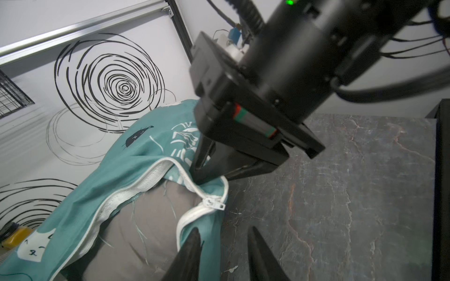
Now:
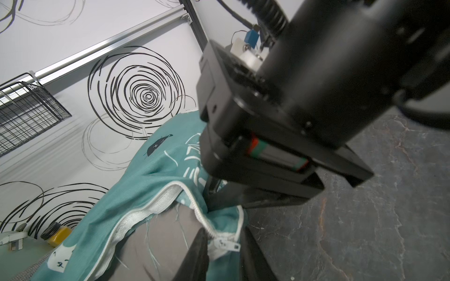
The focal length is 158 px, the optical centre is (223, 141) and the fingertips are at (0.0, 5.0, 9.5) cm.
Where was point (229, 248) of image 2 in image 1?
[216, 207]
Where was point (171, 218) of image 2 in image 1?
[159, 194]
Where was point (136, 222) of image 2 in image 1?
[121, 202]
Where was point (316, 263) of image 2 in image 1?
[285, 238]
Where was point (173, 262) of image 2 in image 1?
[161, 233]
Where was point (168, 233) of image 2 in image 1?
[155, 207]
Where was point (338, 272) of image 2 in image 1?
[302, 243]
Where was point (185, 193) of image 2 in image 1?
[176, 166]
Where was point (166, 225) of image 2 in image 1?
[153, 201]
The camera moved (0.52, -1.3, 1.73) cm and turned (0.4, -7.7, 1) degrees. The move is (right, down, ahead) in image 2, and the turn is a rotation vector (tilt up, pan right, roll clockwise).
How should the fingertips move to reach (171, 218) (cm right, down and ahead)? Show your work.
In image 1: (159, 194)
Lens distortion: small
With the camera's turn undone = (159, 194) rotated by (-0.4, 7.7, -1) degrees = (183, 194)
Parallax in y = 194 - 218 = -24 px
Pixels from centre = 194 - 141 = 53 px
Depth = (focal length * move down - pixels from centre * move ahead) / parallax = (158 * (-1.3) - 53 * 1.73) / (-24) = (-205.4 - 91.69) / (-24) = -297.09 / (-24) = 12.4 cm
Right of the camera ≈ -4.1 cm
Down from the camera ≈ 5.7 cm
Offset = (right, down, depth) - fingertips = (-4.1, 5.7, 12.4) - (0.0, 5.0, 9.5) = (-4.1, 0.7, 2.9) cm
Would the fingertips close on that exact spot? no
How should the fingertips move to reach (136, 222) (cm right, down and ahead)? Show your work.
In image 1: (121, 202)
Lens distortion: small
With the camera's turn undone = (121, 202) rotated by (-0.4, 7.7, -1) degrees = (150, 200)
Parallax in y = 200 - 222 = -22 px
Pixels from centre = 200 - 141 = 59 px
Depth = (focal length * move down - pixels from centre * move ahead) / parallax = (158 * (-1.3) - 59 * 1.73) / (-22) = (-205.4 - 102.07) / (-22) = -307.47 / (-22) = 14.0 cm
Right of the camera ≈ -7.8 cm
Down from the camera ≈ 6.8 cm
Offset = (right, down, depth) - fingertips = (-7.8, 6.8, 14.0) - (0.0, 5.0, 9.5) = (-7.8, 1.8, 4.5) cm
Would the fingertips close on that exact spot? no
